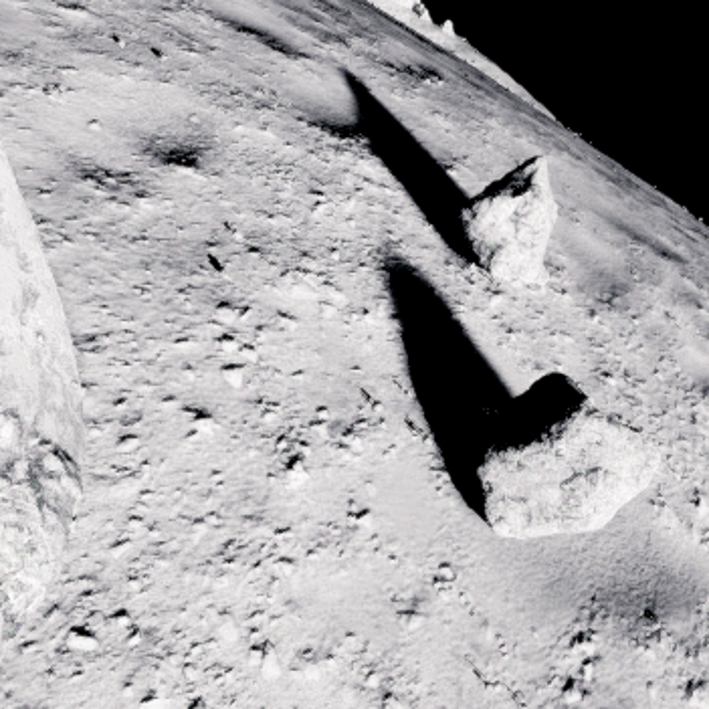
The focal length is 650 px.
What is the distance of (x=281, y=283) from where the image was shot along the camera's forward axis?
2790mm

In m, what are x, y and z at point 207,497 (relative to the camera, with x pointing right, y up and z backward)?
(-0.44, -0.44, -2.04)

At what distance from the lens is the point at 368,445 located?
2469mm

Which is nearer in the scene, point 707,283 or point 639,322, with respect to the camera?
point 639,322

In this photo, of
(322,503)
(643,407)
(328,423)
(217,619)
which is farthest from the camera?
(643,407)

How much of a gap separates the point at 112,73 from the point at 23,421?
2023 millimetres

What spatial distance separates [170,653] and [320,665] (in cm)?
42

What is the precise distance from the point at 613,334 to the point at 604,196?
2.83 metres

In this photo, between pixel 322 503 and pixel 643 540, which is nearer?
pixel 322 503

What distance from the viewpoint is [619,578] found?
8.74ft

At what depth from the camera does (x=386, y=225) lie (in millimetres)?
3509

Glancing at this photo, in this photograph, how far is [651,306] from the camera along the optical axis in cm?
484

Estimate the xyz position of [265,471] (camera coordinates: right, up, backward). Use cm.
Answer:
(-28, -39, -219)

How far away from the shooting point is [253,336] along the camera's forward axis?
2534mm

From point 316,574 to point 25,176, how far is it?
1744mm

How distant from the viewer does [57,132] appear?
2.71 m

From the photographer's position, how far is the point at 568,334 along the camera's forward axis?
3.81 m

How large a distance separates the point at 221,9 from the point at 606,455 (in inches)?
156

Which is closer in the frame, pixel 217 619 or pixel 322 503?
pixel 217 619

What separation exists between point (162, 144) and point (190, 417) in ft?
4.57

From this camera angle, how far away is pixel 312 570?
2.05m

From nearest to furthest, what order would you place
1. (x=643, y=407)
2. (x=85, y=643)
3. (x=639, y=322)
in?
1. (x=85, y=643)
2. (x=643, y=407)
3. (x=639, y=322)

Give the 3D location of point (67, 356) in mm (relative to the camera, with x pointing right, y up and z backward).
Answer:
(-800, -10, -1955)
